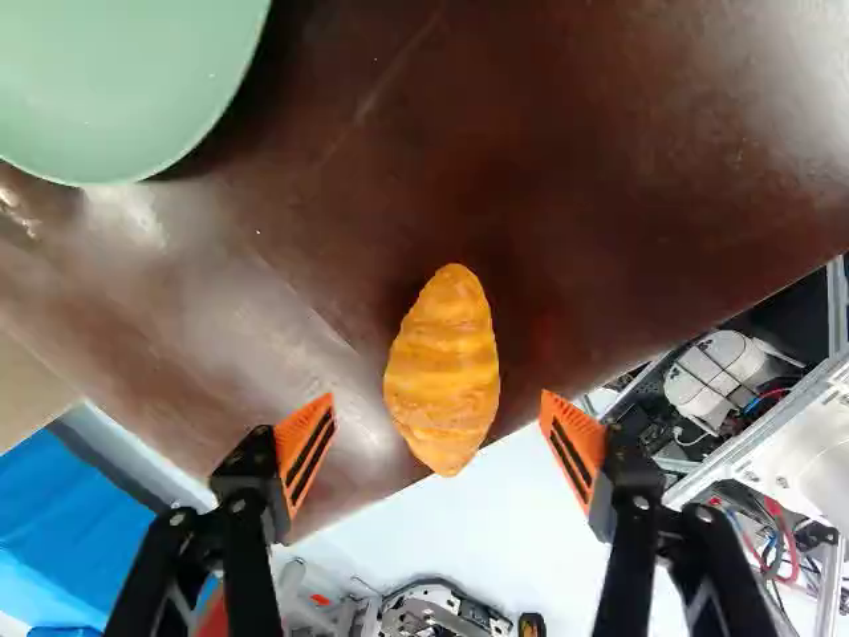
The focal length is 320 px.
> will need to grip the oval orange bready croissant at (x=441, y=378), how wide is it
62 mm
